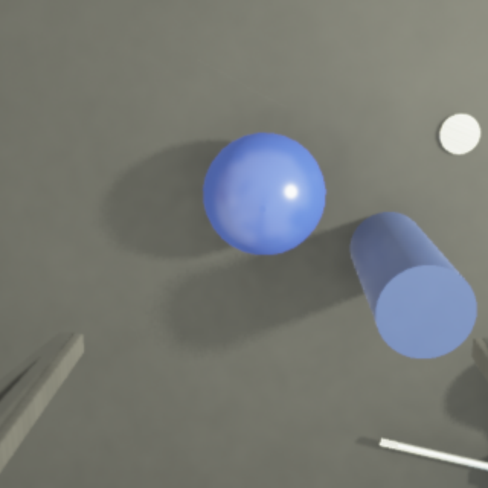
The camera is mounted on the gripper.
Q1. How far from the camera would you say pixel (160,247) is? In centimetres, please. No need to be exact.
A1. Roughly 29 centimetres.

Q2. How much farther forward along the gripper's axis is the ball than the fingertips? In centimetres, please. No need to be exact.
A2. About 12 centimetres, forward only.

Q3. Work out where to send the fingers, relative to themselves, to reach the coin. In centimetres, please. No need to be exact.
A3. 9 centimetres right, 2 centimetres up and 18 centimetres forward, relative to the hand.

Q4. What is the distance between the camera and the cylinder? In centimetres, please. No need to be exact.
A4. Roughly 21 centimetres.

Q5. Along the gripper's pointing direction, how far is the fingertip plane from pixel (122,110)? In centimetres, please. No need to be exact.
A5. Approximately 18 centimetres.

